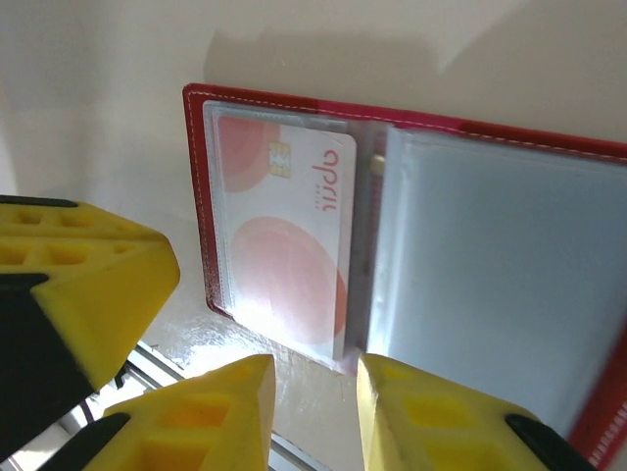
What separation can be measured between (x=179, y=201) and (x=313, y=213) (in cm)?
8.5

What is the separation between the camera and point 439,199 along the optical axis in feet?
0.32

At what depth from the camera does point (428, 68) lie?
97 millimetres

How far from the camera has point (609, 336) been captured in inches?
3.52

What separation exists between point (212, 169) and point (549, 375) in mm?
127

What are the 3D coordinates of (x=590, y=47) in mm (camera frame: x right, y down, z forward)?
(57, -38, 78)

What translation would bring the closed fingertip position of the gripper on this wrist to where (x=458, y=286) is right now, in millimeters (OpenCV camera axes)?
(39, -20, 11)

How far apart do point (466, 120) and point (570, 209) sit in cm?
3.2

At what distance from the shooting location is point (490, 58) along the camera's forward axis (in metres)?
0.09

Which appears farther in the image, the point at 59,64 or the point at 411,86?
the point at 59,64

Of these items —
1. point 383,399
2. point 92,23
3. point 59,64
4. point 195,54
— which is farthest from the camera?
point 59,64

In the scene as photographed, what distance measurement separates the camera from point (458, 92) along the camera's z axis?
95 millimetres

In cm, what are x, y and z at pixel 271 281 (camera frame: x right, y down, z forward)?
(-1.6, 1.8, 15.0)

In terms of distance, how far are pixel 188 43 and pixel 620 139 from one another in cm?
13.5

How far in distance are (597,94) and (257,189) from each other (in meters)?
0.10

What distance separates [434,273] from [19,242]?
11.2 cm

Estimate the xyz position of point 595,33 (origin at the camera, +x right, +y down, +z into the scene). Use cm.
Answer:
(5.7, -4.1, 7.7)

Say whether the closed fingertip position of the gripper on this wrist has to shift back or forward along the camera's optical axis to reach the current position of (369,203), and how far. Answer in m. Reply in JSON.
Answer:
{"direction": "forward", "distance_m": 0.021}

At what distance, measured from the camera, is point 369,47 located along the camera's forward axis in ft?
0.34

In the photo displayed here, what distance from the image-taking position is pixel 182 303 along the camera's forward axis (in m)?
0.22

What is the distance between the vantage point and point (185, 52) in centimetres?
14.2

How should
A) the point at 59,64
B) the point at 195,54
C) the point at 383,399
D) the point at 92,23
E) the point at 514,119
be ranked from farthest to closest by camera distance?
1. the point at 59,64
2. the point at 92,23
3. the point at 195,54
4. the point at 514,119
5. the point at 383,399

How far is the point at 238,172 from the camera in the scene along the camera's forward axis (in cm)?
13.8

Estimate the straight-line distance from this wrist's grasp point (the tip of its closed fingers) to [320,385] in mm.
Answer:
87

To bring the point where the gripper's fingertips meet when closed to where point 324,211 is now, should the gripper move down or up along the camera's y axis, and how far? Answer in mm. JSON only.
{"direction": "up", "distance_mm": 41}

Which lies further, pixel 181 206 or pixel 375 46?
pixel 181 206
